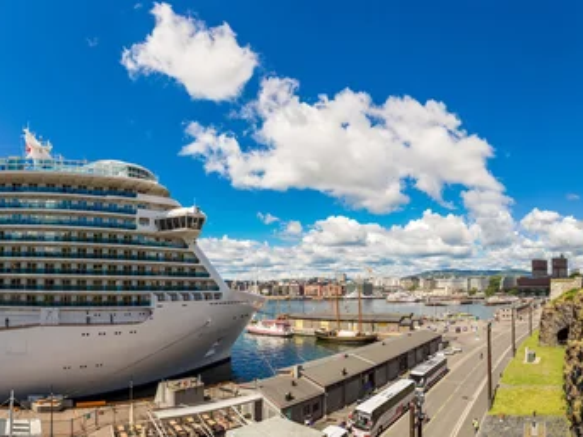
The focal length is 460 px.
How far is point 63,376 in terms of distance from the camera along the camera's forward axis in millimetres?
36773

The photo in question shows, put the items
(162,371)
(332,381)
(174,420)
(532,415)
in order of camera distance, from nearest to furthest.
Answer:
(532,415)
(174,420)
(332,381)
(162,371)

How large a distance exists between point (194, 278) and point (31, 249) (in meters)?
13.8

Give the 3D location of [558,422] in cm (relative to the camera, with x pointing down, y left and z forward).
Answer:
(1029, -1347, 2242)

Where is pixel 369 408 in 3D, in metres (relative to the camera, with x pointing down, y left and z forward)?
(11.92, -4.94, 28.68)

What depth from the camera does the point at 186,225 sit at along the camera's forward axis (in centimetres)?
4319

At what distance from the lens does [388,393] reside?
104 feet

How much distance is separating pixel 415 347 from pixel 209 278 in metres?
24.2

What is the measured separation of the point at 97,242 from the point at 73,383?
11581 mm

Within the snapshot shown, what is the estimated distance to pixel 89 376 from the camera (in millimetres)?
37374

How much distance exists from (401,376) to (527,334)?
4003cm

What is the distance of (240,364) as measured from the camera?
5918cm

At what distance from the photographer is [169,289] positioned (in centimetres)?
4324

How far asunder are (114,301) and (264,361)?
2710 centimetres

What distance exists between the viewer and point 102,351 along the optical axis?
3739 centimetres

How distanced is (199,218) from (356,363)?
19455 mm

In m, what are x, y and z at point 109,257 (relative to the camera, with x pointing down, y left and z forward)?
(3.44, 15.87, 41.93)

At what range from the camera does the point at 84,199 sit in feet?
139

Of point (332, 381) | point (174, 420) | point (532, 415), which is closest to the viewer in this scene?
point (532, 415)

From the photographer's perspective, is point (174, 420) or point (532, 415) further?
point (174, 420)

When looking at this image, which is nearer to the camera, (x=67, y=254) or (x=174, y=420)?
(x=174, y=420)

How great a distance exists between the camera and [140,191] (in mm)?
45488
